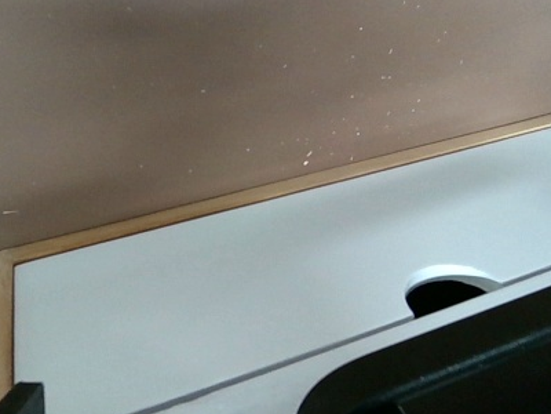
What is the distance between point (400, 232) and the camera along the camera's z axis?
0.888 ft

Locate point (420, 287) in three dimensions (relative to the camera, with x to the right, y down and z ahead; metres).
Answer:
(0.065, 0.036, 0.248)

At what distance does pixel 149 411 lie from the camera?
7.36 inches

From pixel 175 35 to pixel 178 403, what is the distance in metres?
0.152

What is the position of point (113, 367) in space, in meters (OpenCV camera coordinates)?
(-0.062, 0.062, 0.202)

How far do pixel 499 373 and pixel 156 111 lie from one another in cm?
17.6

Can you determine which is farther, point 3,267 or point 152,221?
point 152,221

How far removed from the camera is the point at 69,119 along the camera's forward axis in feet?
0.751

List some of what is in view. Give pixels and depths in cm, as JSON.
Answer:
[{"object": "drawer", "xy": [247, 284], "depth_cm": 24.1}]

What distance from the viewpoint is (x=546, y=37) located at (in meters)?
0.329

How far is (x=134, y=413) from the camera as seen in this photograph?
7.33 inches

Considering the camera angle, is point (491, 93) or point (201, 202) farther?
point (491, 93)

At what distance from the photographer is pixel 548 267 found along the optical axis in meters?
0.248

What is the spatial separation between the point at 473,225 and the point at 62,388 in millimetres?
203

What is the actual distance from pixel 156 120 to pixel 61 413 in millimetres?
131

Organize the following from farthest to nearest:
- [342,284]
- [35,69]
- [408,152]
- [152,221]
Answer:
1. [408,152]
2. [152,221]
3. [342,284]
4. [35,69]

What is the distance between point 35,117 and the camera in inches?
8.73

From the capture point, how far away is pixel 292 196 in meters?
0.295
